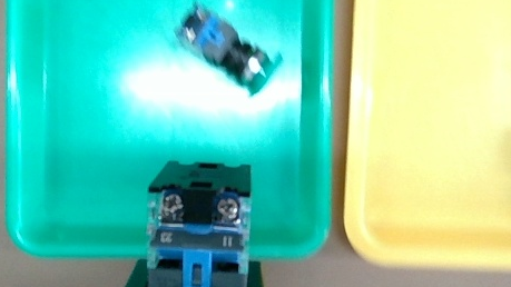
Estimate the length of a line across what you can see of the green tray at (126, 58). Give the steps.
True size ≈ 24.8 cm
Endpoints: (8, 58), (331, 60)
Size in the image = sqrt((331 - 8)^2 + (60 - 58)^2) = 323 px
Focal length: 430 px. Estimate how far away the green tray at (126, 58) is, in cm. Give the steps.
Distance = focal length * true size / size in the image = 430 * 24.8 / 323 = 33.0 cm
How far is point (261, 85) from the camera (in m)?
0.333
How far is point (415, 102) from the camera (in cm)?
36.1
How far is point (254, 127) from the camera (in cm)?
35.9
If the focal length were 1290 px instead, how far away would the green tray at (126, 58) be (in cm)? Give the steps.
Distance = focal length * true size / size in the image = 1290 * 24.8 / 323 = 99.0 cm
